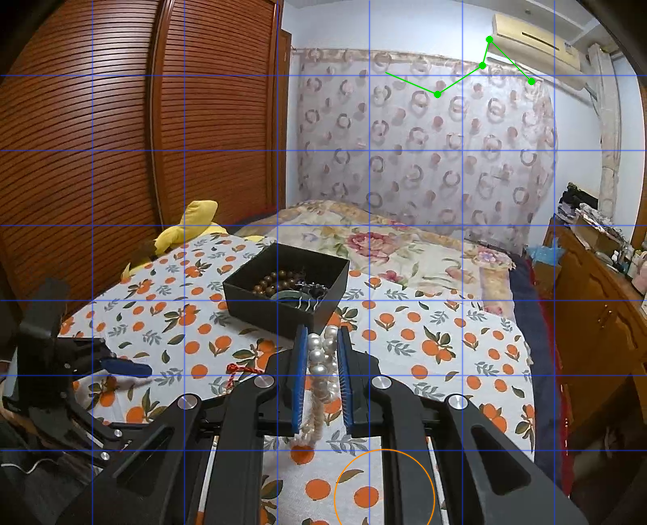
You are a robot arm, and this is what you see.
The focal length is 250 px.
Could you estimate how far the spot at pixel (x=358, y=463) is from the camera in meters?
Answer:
0.172
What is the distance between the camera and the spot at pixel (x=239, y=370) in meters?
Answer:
0.253
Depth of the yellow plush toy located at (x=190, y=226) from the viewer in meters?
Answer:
0.655
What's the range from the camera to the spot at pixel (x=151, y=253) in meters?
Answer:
0.574
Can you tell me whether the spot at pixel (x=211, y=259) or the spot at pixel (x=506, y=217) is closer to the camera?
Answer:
spot at pixel (x=211, y=259)
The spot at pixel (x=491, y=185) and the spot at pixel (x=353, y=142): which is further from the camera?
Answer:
spot at pixel (x=353, y=142)
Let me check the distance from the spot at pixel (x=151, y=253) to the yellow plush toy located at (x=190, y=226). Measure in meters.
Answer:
0.145
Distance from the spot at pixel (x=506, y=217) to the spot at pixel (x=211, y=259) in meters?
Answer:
2.105
